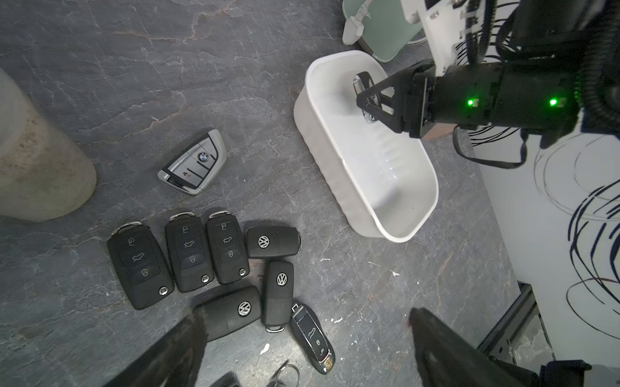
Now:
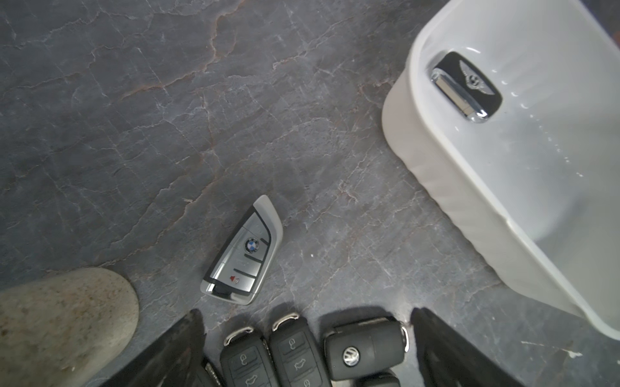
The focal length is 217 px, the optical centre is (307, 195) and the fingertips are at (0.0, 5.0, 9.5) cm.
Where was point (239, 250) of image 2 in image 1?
[193, 157]
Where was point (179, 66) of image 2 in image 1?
[165, 31]
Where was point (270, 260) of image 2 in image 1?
[215, 171]
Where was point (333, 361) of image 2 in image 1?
[251, 243]
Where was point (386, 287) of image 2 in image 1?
[292, 212]
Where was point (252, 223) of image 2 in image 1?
[205, 143]
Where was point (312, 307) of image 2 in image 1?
[240, 214]
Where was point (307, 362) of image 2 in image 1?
[233, 239]
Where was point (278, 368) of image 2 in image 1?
[211, 241]
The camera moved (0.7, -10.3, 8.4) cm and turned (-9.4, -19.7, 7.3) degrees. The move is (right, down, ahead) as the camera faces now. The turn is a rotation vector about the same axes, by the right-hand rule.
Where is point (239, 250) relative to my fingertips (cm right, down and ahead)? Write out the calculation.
Match in image 1: (193, 157)
Lens distortion: small
Without the rotation = (193, 157) rotated by (9.4, 19.7, -7.3) degrees = (268, 135)
Parallax in y = 135 - 250 = -115 px
Pixels from centre = 135 - 195 = -60 px
Depth = (focal length * move down - pixels from centre * move ahead) / parallax = (217 * (-10.3) - (-60) * 8.4) / (-115) = (-2235.1 - (-504)) / (-115) = -1731.1 / (-115) = 15.1 cm
Right of the camera: about -4.7 cm
Down from the camera: about 3.5 cm
From the fingertips = (right, down, depth) - fingertips = (-4.7, 3.5, 15.1) - (0.0, 5.0, 9.5) = (-4.7, -1.5, 5.6) cm
Between the fingers? no
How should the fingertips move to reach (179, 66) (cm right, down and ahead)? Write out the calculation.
Match in image 1: (165, 31)
Lens distortion: small, but non-square pixels can throw off triangulation
Depth by eye: about 18.0 cm
Right of the camera: about -10.7 cm
Down from the camera: about -10.1 cm
From the fingertips = (right, down, depth) - fingertips = (-10.7, -10.1, 18.0) - (0.0, 5.0, 9.5) = (-10.7, -15.1, 8.5) cm
Between the fingers? no
